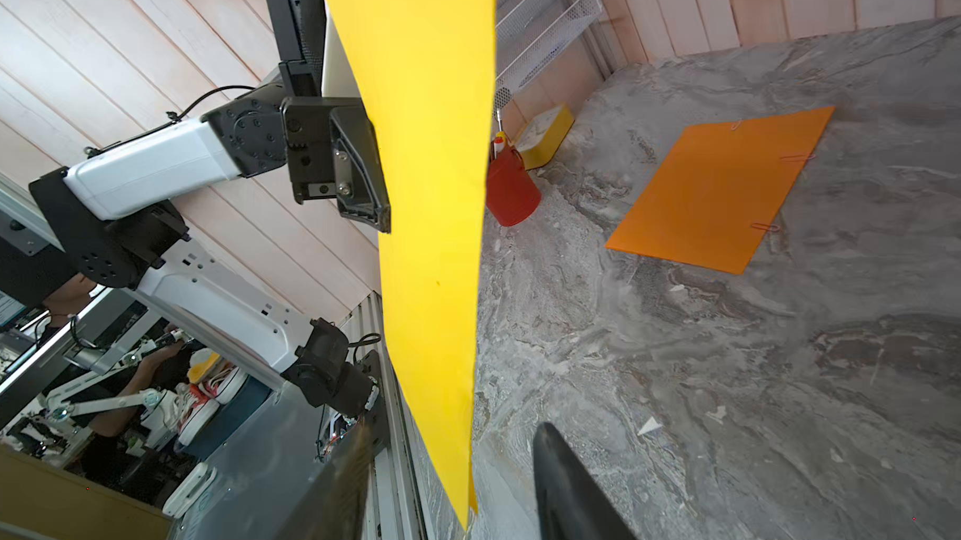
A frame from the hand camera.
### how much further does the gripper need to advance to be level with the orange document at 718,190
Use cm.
Approximately 31.9 centimeters.

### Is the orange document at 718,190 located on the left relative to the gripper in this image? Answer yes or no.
No.

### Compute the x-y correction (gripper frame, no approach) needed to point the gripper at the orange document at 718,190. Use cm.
29.3 centimeters to the right, 3.8 centimeters down.

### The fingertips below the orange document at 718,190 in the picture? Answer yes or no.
Yes.

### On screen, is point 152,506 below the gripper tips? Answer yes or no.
Yes.

